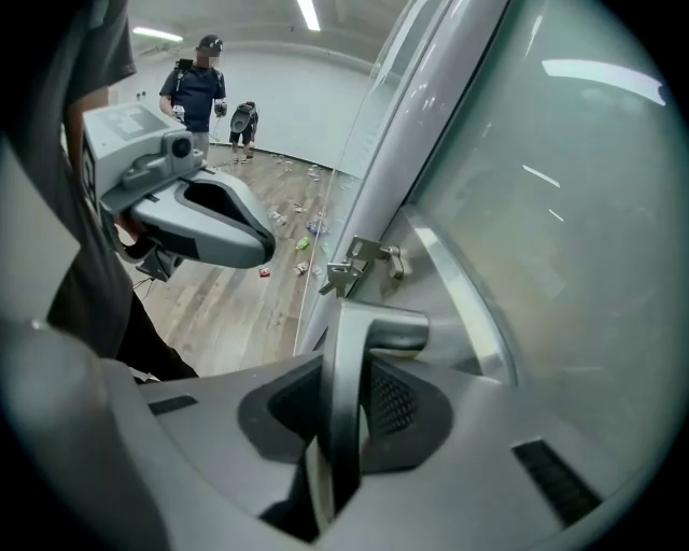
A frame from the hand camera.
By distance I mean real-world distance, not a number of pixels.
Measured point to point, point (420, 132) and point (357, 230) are 5.0 inches apart.
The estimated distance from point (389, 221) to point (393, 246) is 1.8 inches.
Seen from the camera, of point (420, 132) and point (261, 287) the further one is point (261, 287).
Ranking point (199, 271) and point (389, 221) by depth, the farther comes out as point (199, 271).
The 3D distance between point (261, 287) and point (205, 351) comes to 27.7 inches.
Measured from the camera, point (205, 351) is 36.0 inches away.
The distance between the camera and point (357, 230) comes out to 7.9 inches.
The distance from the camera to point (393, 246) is 5.8 inches.
